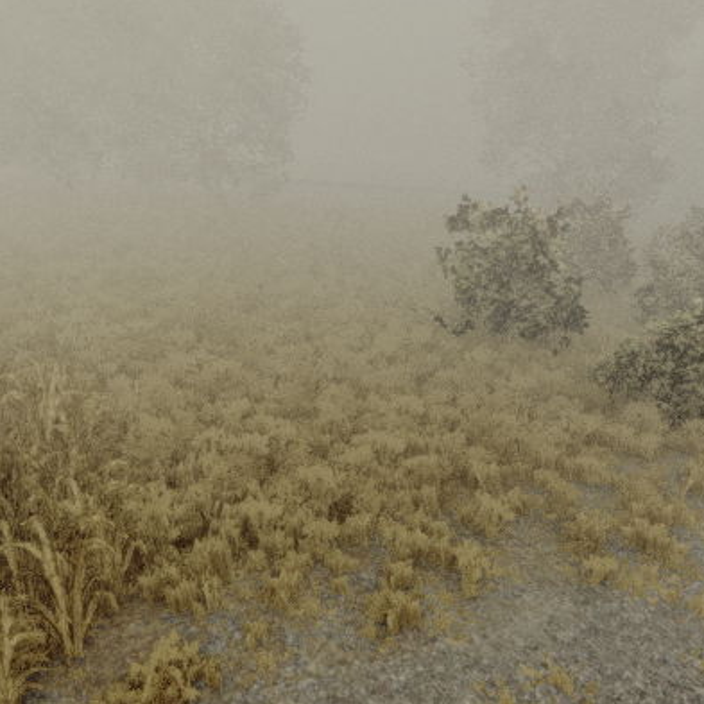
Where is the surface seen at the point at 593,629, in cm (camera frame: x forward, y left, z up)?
(625, -256, -298)

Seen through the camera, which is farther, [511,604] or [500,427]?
[500,427]

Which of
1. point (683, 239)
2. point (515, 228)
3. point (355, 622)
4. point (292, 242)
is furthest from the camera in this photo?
point (292, 242)

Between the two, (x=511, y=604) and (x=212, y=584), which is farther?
(x=511, y=604)

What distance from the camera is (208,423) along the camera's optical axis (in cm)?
951

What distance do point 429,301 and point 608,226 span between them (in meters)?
7.94

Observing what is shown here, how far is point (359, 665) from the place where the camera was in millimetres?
5386

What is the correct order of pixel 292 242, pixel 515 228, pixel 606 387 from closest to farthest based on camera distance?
pixel 606 387 < pixel 515 228 < pixel 292 242

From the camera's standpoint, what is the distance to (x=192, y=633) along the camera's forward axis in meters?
5.45

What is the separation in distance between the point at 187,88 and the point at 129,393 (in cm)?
2796

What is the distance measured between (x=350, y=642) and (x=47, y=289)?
12608mm

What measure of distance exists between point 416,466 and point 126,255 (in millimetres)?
13898

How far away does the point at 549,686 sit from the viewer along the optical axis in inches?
216

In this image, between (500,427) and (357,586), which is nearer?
(357,586)

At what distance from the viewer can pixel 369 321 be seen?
1456cm

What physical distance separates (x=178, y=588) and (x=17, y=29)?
34.5m

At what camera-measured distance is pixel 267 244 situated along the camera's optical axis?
22289 mm

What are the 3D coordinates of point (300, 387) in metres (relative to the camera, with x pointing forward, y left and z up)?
(11.04, 1.04, -0.71)

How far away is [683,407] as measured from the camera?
1198 centimetres
